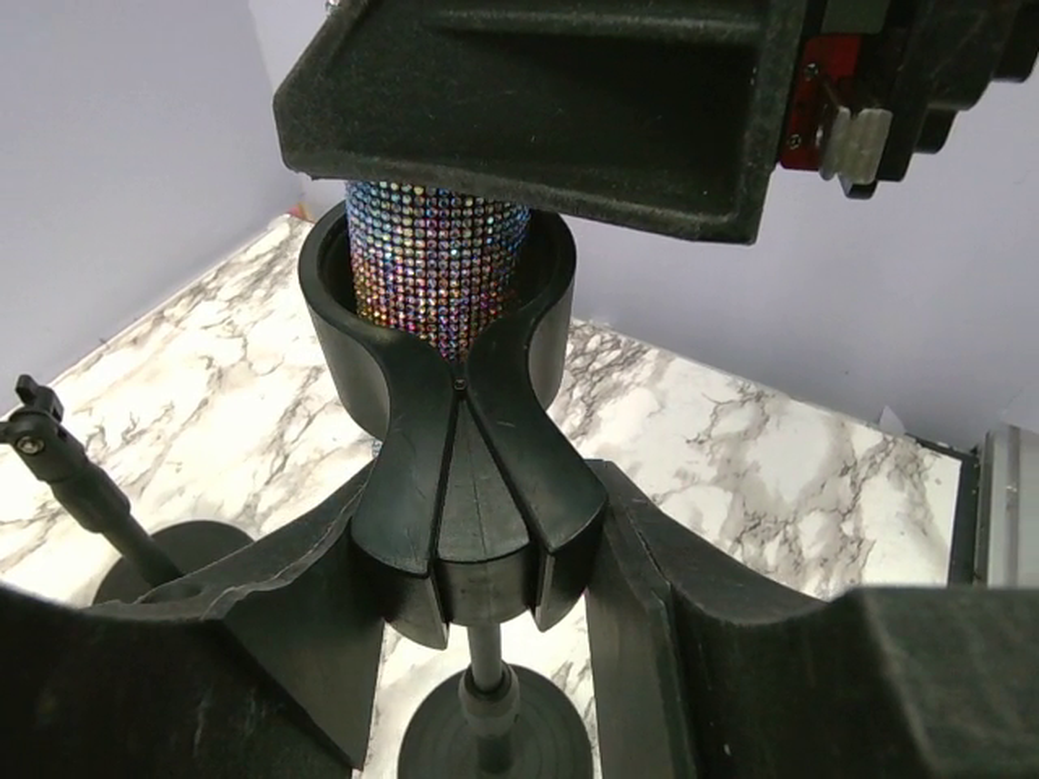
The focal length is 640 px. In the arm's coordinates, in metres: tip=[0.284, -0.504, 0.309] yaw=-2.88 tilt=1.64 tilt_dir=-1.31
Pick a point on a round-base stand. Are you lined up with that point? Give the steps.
Round-base stand: pixel (549, 737)
Going straight down, the gripper lands at: (496, 477)
Offset right in the image ~ 0.026 m
Offset up in the image ~ 0.021 m (measured in the arm's xy plane; from this camera angle, the point appears below the landing spot)
Image right, in the arm's axes = (cos(yaw), sin(yaw)) = (cos(-2.88), sin(-2.88)) = (-0.966, -0.259)
Image up, in the arm's axes = (-sin(yaw), cos(yaw)) = (0.259, -0.966)
Move = offset right * image right + offset up * image up = 0.026 * (-0.966, -0.259) + 0.021 * (0.259, -0.966) = (-0.020, -0.027) m
New position = tip + move = (0.284, -0.504) + (-0.020, -0.027) = (0.264, -0.531) m
Length of the move = sqrt((-0.020)**2 + (-0.027)**2) = 0.034 m
Lined up (within 0.02 m)? 0.034 >= 0.02, so no
